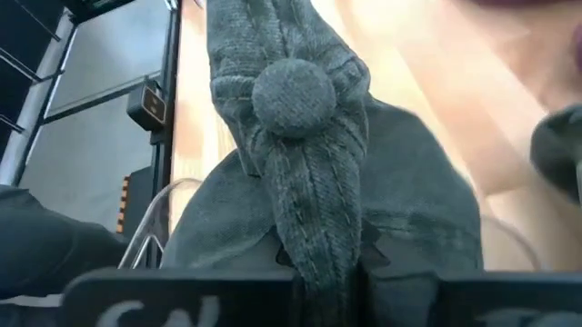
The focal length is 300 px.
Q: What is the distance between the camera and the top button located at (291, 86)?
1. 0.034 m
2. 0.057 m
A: 2. 0.057 m
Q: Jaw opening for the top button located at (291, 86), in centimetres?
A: 1.6 cm
